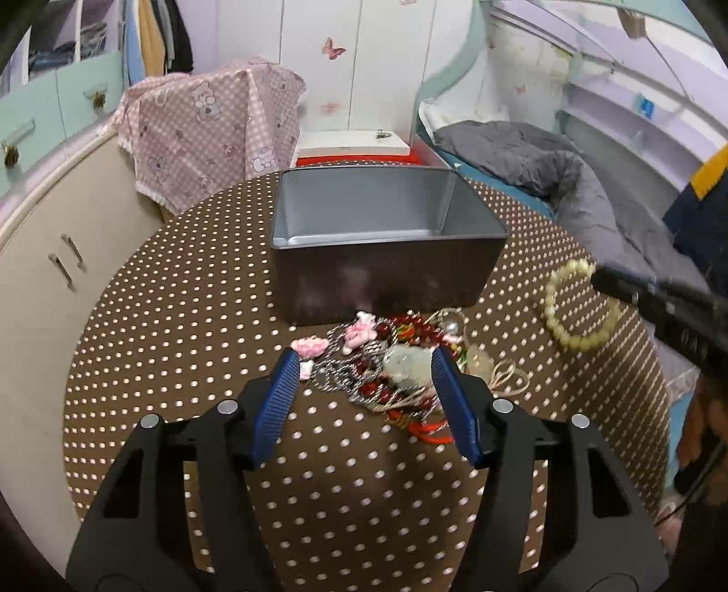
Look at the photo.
> What depth does the camera see the surface at (314,224) at?
approx. 23.8 centimetres
> Estimate depth: the surface at (301,64).
approx. 111.6 centimetres
> Work out how far the surface at (205,276) is from the camera's viewpoint.
approx. 20.7 centimetres
> What is the direct line distance between the surface at (205,276) and the surface at (275,410)?
approx. 16.7 centimetres
